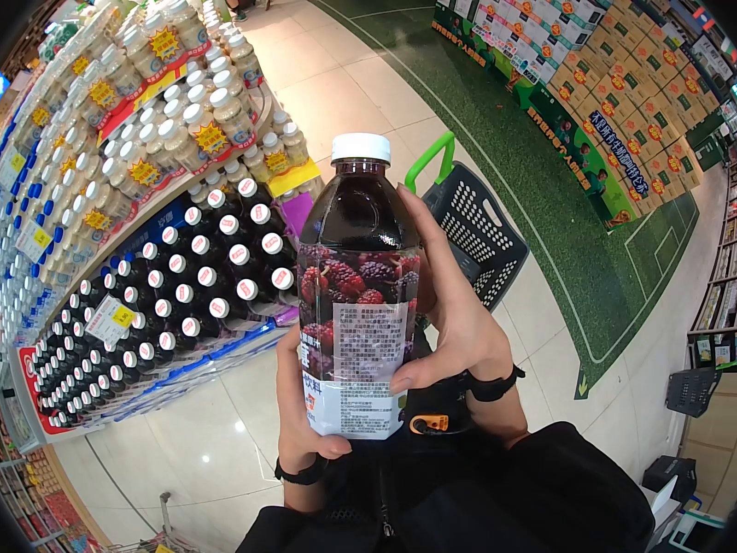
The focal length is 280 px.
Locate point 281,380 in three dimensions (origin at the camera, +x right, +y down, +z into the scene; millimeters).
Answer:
(-75, 90, 225)

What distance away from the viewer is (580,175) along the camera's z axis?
5.694 ft

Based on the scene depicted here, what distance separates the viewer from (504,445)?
267 mm

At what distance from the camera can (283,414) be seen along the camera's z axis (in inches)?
9.41

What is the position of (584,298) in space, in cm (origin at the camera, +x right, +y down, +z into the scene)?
(154.9, 15.3, 158.3)

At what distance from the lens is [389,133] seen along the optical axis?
1.727 m

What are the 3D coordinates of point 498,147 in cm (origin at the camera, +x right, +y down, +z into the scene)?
(94.0, -94.1, 174.0)

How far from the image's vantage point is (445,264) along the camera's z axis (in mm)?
192

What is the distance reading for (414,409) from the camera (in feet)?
1.067

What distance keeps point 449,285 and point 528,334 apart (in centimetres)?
162.5

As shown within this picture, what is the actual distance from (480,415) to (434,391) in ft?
0.267

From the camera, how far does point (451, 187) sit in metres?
1.078

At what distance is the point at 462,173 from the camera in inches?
38.33

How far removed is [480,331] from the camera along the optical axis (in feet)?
0.682

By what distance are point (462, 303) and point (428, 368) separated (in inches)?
2.14

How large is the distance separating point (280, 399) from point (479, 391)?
0.206 meters

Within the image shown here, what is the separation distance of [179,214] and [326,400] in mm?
925
